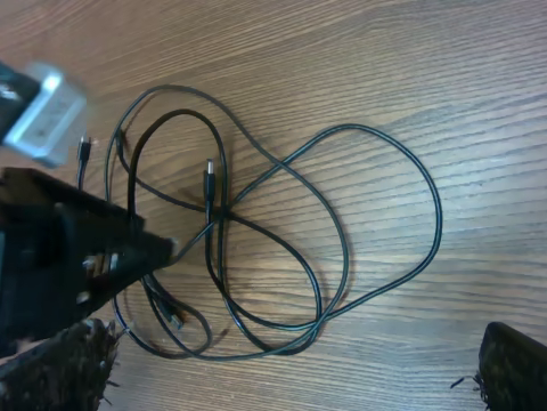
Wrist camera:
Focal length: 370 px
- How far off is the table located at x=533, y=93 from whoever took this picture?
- I'd say 26.5 cm.
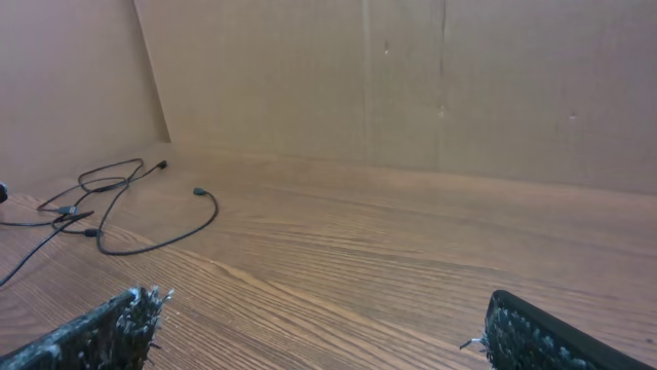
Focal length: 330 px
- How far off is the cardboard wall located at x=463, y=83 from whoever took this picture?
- I'd say 55.3 cm.
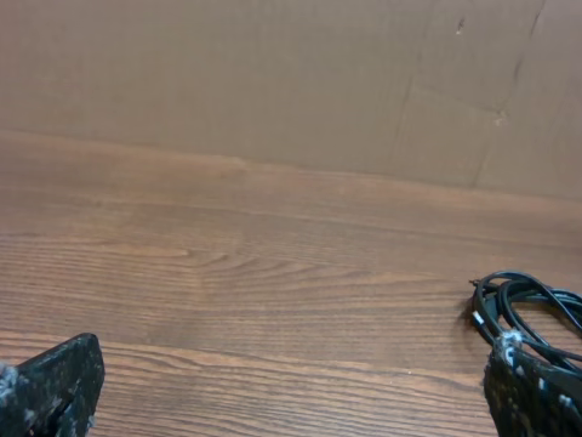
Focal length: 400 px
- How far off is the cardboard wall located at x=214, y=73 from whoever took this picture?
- I'd say 56.4 cm.
